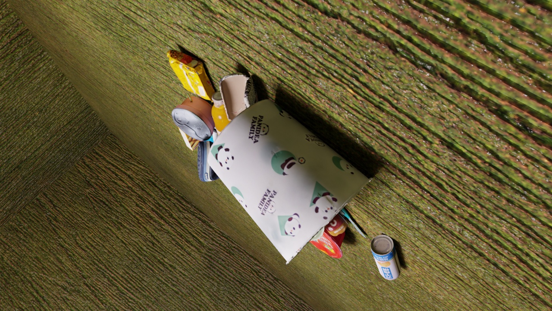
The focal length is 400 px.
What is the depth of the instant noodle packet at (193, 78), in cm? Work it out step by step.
Edge pixels: (176, 50), (208, 100)
Physical size ≈ 14.3 cm
Size in pixels = √((208 - 176)² + (100 - 50)²) = 59 px
Distance = focal length · physical size / size in pixels = 400 · 14.3 / 59 = 96.9 cm
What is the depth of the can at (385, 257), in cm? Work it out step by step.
Edge pixels: (378, 235), (392, 280)
Physical size ≈ 11.2 cm
Size in pixels = √((392 - 378)² + (280 - 235)²) = 47 px
Distance = focal length · physical size / size in pixels = 400 · 11.2 / 47 = 95.3 cm
